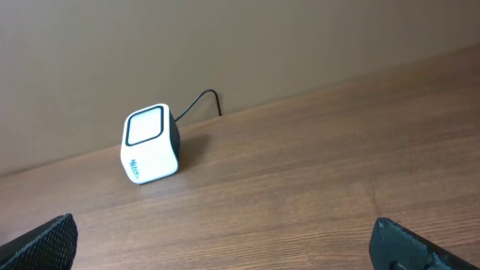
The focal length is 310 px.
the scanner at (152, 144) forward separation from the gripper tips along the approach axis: 35.8 centimetres
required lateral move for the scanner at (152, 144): Left
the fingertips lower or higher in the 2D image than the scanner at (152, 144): Lower
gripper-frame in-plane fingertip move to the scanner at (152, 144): 11.7 centimetres left, 17.1 centimetres down
